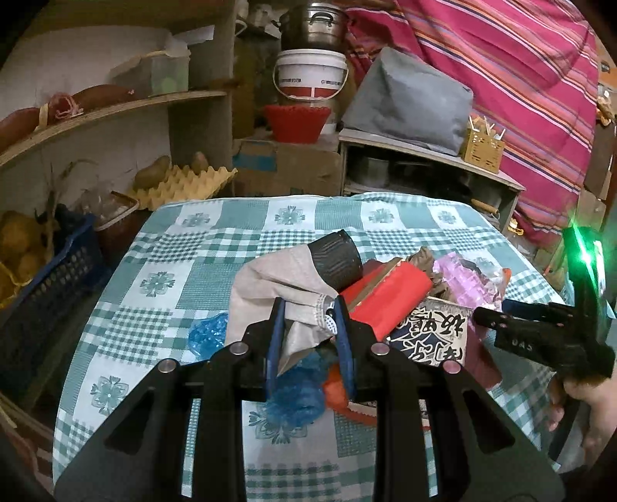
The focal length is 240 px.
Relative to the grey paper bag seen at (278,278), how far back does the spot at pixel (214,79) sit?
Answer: 420 mm
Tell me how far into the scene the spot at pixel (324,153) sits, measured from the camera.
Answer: 654 mm
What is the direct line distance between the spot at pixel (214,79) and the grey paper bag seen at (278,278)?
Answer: 717 mm
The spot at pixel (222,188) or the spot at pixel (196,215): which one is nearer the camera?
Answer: the spot at pixel (196,215)
